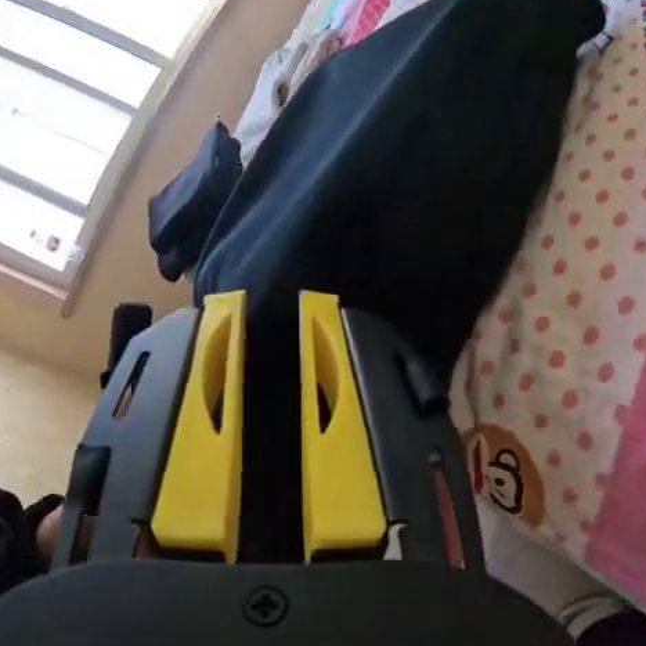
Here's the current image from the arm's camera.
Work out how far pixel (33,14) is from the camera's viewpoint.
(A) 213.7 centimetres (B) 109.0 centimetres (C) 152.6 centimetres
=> B
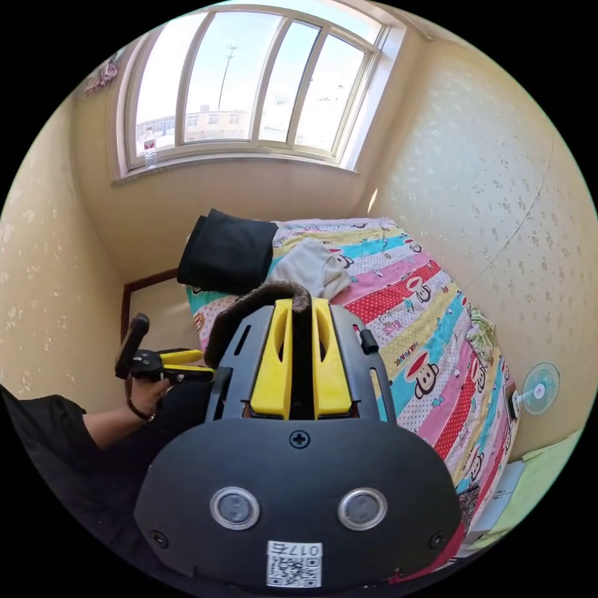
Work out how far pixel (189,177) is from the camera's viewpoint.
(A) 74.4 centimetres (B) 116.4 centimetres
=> A
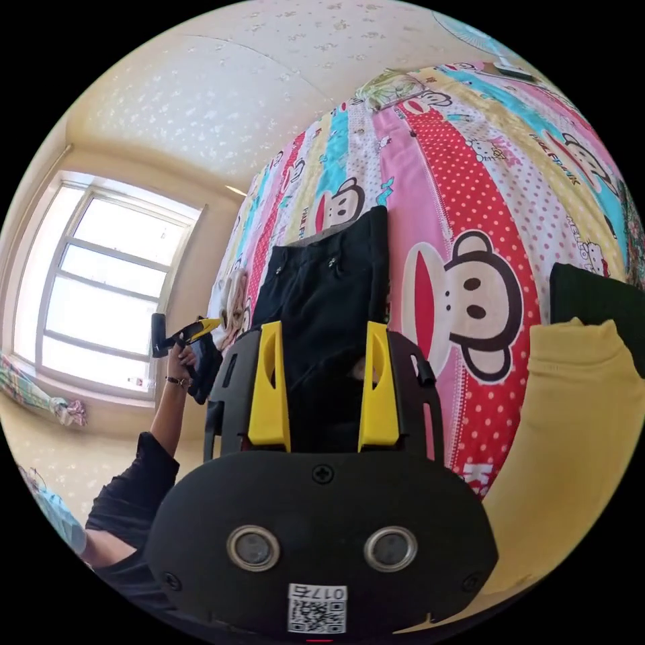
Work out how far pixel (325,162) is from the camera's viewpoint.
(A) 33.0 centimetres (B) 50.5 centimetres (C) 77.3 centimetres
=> B
